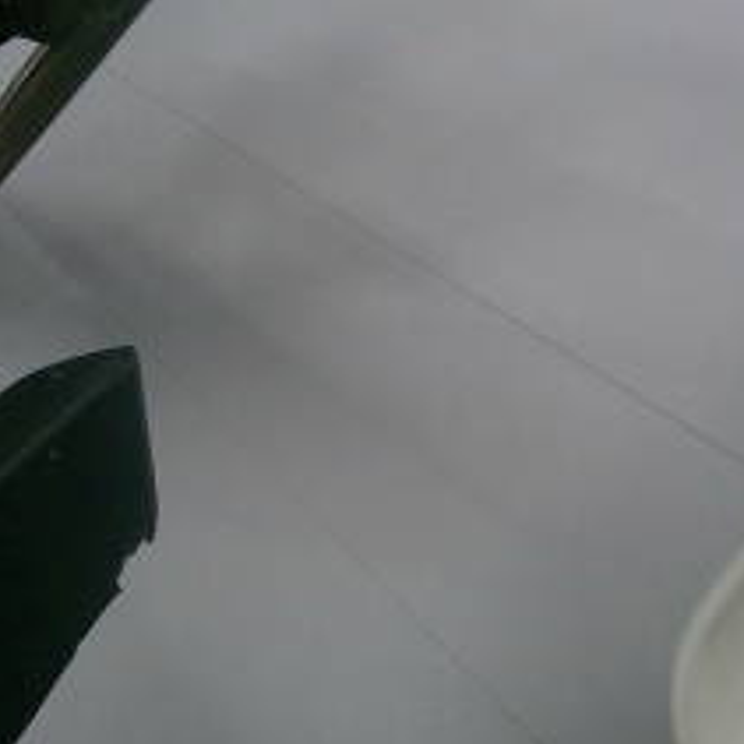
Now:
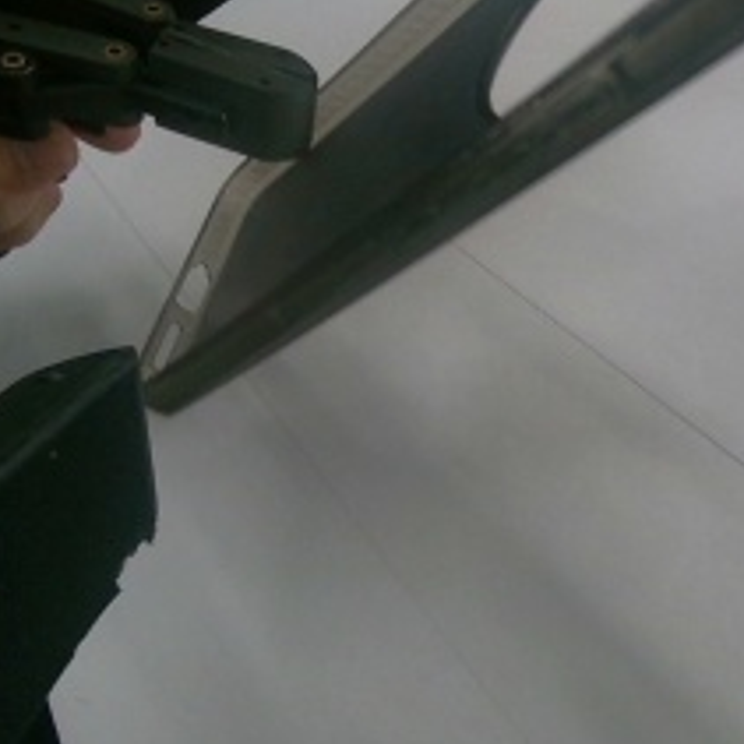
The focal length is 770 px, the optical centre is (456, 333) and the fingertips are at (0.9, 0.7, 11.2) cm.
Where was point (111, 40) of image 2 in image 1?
out of view
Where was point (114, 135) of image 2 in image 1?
out of view
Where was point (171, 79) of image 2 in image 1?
out of view
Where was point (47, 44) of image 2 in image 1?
out of view
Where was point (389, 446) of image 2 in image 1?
[208, 321]
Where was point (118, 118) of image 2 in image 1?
out of view
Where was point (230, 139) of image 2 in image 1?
[13, 20]
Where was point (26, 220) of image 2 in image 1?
out of view
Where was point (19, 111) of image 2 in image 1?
out of view
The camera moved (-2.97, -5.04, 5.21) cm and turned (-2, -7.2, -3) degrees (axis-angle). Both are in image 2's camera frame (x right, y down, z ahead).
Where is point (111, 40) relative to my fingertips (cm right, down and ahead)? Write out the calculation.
Match in image 1: out of view, so can't triangulate
Depth ≈ 18.5 cm
Right of the camera = (x - centre x) * depth / focal length = (111 - 456) * 18.5 / 770 = -8.3 cm
Down from the camera = (y - centre y) * depth / focal length = (40 - 333) * 18.5 / 770 = -7.0 cm
From the fingertips = (right, down, depth) - fingertips = (-8.3, -7.0, 18.5) - (0.9, 0.7, 11.2) = (-9.2, -7.7, 7.3) cm
Between the fingers? no
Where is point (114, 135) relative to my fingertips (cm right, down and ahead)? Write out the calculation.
Match in image 1: out of view, so can't triangulate
Depth ≈ 22.2 cm
Right of the camera = (x - centre x) * depth / focal length = (114 - 456) * 22.2 / 770 = -9.9 cm
Down from the camera = (y - centre y) * depth / focal length = (135 - 333) * 22.2 / 770 = -5.7 cm
From the fingertips = (right, down, depth) - fingertips = (-9.9, -5.7, 22.2) - (0.9, 0.7, 11.2) = (-10.8, -6.4, 11.0) cm
Between the fingers? no
